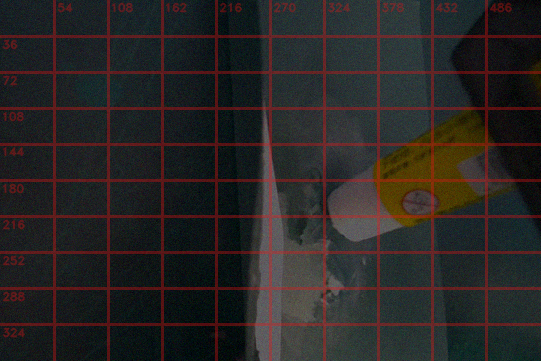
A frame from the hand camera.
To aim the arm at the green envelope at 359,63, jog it 53 mm right and 90 mm up.
